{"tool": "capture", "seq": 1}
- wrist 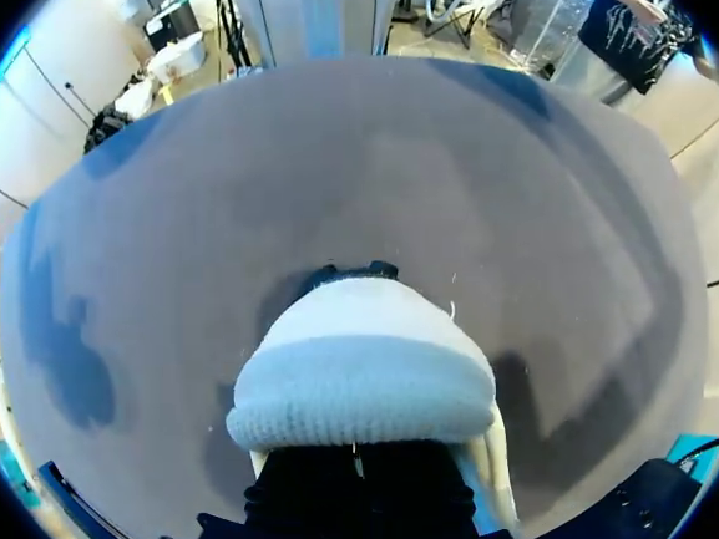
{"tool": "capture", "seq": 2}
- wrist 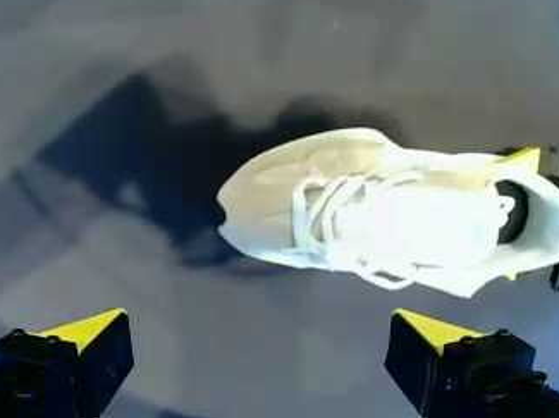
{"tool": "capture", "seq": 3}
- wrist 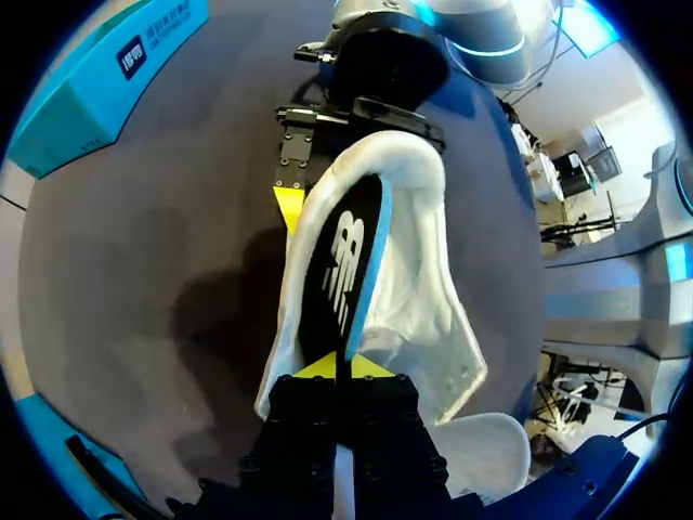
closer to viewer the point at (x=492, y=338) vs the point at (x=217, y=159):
the point at (x=217, y=159)
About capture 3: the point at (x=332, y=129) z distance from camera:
0.150 m
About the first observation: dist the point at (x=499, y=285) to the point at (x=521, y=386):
0.070 m
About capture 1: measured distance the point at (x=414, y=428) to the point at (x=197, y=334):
0.141 m
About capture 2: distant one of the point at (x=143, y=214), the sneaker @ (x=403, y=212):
the point at (x=143, y=214)
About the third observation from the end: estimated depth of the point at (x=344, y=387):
0.061 m
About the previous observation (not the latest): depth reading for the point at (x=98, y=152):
0.306 m
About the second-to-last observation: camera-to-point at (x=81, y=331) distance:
0.085 m
